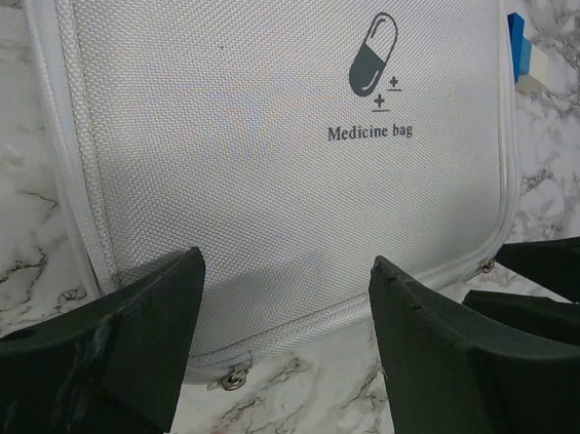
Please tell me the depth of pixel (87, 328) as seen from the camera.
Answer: About 7.9 centimeters from the camera.
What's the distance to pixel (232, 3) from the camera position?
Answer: 14.9 centimeters from the camera.
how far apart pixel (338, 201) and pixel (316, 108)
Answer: Just about 4.3 centimeters.
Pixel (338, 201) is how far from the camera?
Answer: I'd estimate 18.4 centimeters.
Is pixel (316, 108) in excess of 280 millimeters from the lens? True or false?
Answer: False
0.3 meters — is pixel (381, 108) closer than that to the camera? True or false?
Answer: True
